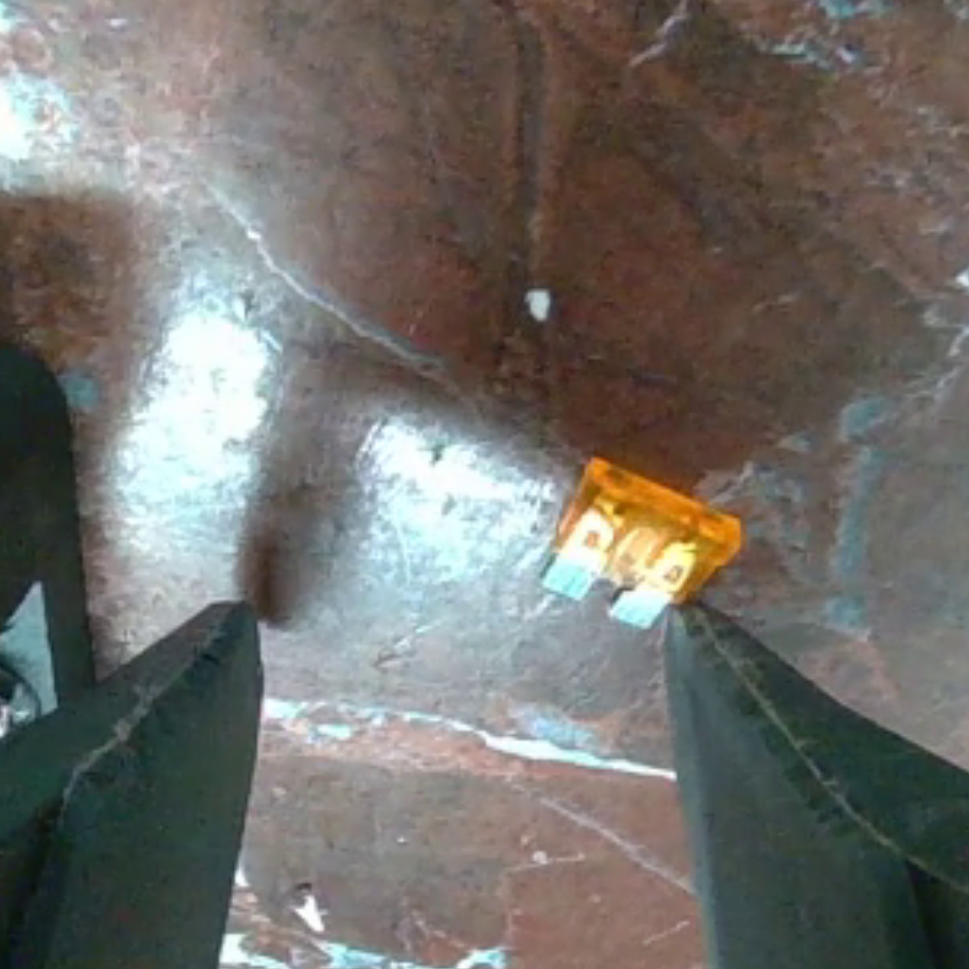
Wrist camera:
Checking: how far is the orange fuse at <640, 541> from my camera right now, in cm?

14.0 cm.

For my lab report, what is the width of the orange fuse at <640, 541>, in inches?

0.7 in.

